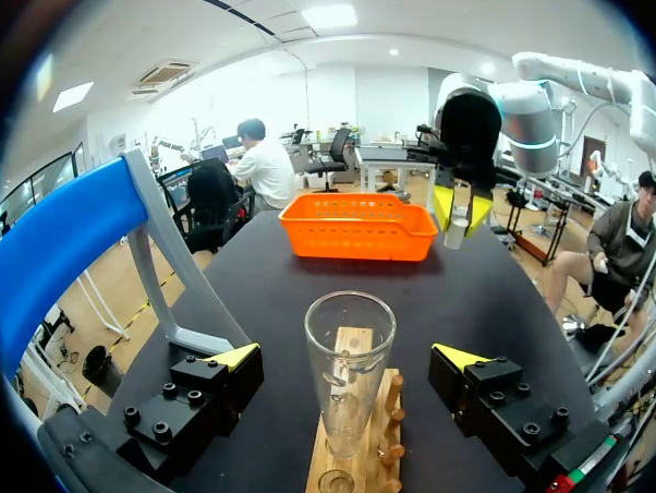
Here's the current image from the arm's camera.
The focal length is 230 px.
Which is nearer in depth, the surface at 149,218 or the surface at 289,277? -> The surface at 149,218.
Which is nearer in depth, the surface at 320,265 or the surface at 352,86? -> The surface at 320,265.
Which is nearer in depth, the surface at 520,226 or the surface at 280,444? -> The surface at 280,444.
Range to the surface at 231,188? -> 1236 mm.
